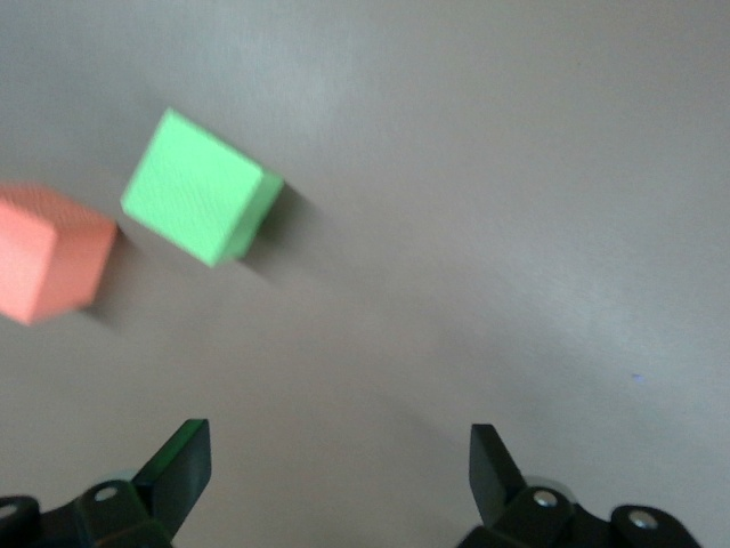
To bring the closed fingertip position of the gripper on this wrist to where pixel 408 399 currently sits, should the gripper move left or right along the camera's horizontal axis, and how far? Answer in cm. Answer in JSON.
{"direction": "right", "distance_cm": 4.0}

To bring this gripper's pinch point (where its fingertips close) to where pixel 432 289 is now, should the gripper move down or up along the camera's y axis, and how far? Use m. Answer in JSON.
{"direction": "up", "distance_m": 0.055}

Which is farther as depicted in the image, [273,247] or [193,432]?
[273,247]

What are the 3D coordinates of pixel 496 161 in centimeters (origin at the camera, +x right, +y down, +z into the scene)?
(8.4, -7.7, 29.0)

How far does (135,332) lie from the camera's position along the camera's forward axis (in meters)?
0.322

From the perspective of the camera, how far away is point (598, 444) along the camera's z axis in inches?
12.79

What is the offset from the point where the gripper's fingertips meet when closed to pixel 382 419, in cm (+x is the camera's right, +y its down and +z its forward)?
(2.1, 4.2, 16.3)

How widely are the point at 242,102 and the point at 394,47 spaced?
0.104 meters

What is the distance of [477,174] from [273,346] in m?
0.186

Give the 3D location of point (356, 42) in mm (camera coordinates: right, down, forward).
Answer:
(-8, -150, 280)

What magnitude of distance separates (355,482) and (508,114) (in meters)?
0.286

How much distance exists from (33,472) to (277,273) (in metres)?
0.258

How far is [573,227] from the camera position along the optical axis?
0.296m

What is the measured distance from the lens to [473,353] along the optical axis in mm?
315

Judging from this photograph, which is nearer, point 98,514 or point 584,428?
point 98,514

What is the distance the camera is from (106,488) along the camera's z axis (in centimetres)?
10.5

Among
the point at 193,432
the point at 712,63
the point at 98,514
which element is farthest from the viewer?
the point at 712,63

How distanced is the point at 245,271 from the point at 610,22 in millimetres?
285

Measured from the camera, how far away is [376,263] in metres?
0.305

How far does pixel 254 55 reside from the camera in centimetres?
28.3

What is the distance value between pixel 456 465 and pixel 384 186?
0.698ft

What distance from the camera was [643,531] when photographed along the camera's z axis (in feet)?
0.302

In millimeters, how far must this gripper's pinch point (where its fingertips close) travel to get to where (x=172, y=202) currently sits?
165

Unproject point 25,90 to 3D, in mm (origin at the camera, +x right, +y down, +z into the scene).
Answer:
(-229, -125, 293)

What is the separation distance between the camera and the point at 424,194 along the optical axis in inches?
11.63

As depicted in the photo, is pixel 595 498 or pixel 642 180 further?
pixel 595 498

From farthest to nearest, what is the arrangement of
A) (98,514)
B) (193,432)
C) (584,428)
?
1. (584,428)
2. (193,432)
3. (98,514)
